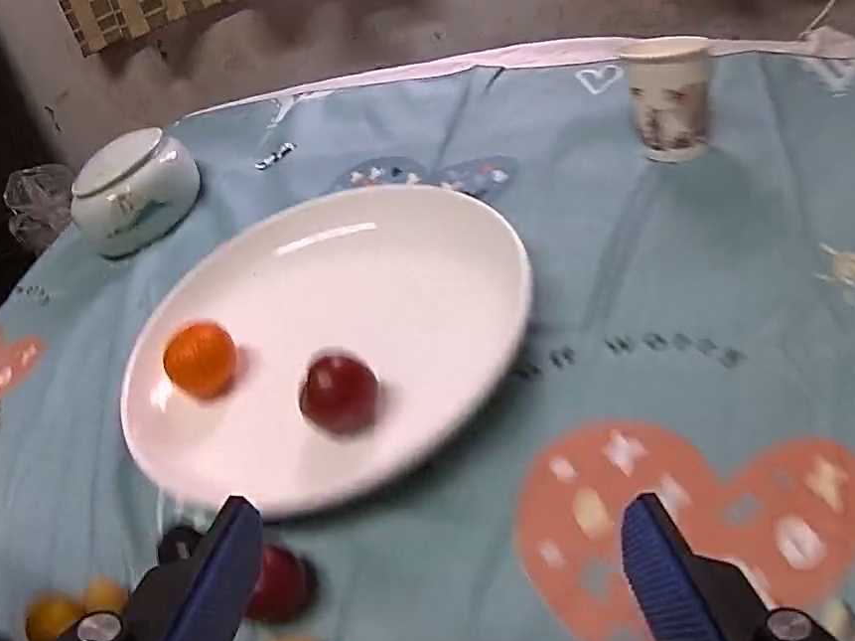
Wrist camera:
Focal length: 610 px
A point further along the ray from the cup past the glossy round red fruit at (x=341, y=391) lies on which side of the glossy round red fruit at (x=341, y=391), left or right?
=> Left
The glossy round red fruit at (x=341, y=391) is not as close as the cup to which side edge of the photo, left or right?
=> Right
